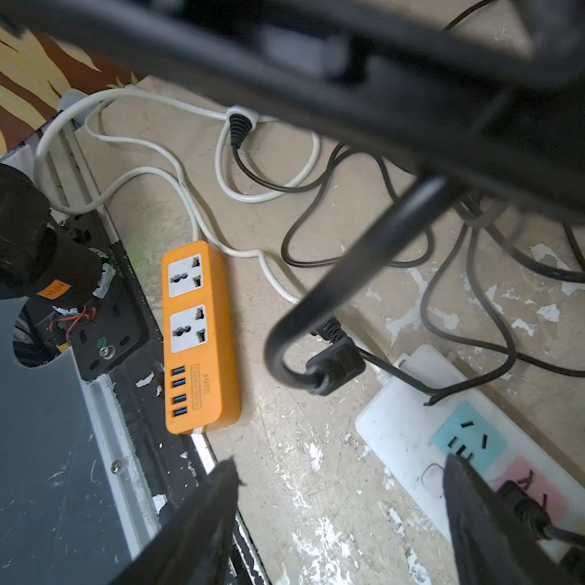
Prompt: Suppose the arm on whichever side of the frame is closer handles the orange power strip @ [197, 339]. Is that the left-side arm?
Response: yes

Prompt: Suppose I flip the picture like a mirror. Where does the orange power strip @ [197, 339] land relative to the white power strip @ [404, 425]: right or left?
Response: right

